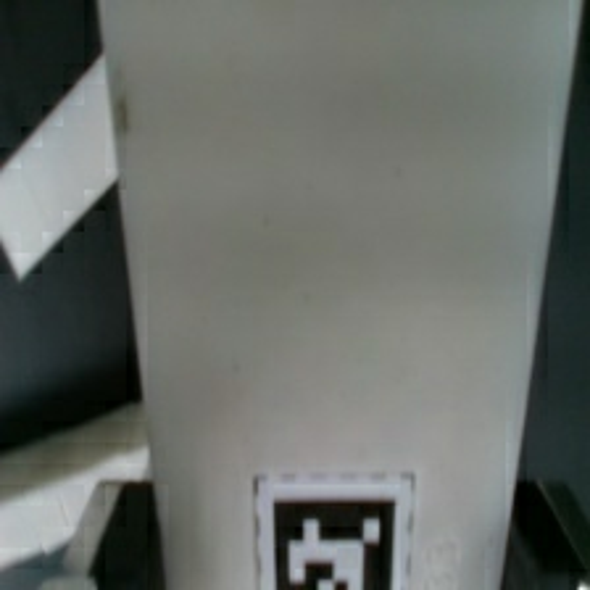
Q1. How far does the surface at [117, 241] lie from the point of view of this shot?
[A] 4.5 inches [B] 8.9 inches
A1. B

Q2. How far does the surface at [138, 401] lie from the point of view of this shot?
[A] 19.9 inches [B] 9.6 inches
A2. B

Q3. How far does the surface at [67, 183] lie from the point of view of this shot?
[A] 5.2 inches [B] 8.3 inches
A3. B

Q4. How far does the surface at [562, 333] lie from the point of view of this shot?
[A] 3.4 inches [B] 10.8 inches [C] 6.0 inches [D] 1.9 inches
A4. B

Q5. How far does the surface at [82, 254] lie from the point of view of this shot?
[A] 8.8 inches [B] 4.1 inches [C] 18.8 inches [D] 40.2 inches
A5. A

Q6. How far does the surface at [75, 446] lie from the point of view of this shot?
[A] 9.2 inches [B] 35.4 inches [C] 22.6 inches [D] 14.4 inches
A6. A

